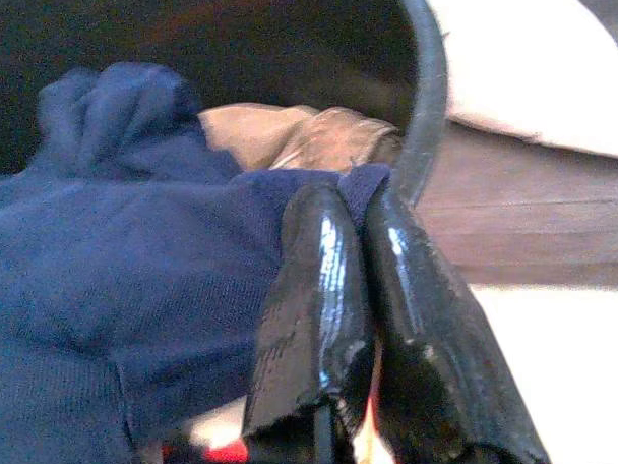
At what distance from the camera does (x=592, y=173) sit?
46.5cm

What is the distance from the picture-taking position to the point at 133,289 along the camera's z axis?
0.103 m

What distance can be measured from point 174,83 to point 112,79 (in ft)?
0.107

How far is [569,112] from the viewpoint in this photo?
16.53 inches

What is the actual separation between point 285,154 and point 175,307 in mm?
181

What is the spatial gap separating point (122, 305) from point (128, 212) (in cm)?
4.0

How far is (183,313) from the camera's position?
0.322ft

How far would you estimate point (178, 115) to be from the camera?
0.220 m

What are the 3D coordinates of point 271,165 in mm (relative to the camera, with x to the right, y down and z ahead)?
(-24, -44, 270)

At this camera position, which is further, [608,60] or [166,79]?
[608,60]

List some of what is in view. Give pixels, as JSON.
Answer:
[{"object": "navy cloth", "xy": [129, 276]}]

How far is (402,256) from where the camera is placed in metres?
0.066

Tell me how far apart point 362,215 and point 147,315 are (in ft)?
0.190

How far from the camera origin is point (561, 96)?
1.361ft

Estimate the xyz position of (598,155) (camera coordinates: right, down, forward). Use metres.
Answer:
(0.321, -0.085, 0.459)

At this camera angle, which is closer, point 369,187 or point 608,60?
point 369,187

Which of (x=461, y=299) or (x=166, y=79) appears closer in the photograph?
(x=461, y=299)

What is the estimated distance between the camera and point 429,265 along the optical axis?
0.211 ft
